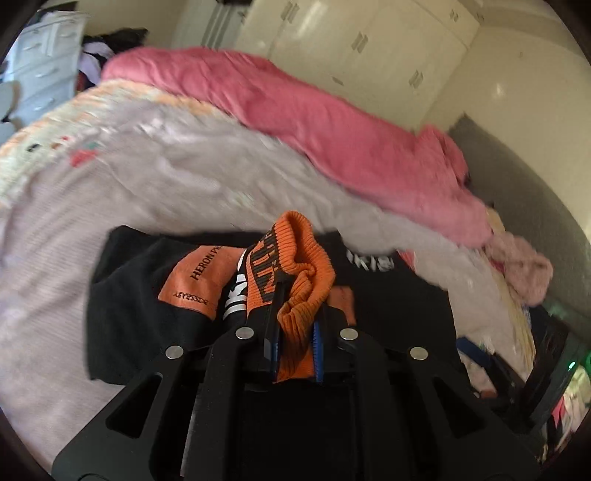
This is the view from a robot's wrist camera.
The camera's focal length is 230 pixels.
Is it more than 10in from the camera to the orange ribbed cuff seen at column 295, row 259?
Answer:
No.
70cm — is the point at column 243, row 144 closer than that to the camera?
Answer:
Yes.
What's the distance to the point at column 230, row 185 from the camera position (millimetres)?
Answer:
Approx. 311mm.
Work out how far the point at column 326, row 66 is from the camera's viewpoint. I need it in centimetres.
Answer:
Approx. 190.8cm.
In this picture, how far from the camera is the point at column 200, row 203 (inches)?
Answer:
Approx. 10.4in.
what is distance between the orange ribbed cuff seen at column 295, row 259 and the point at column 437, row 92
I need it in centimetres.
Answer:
Approx. 310.7cm.
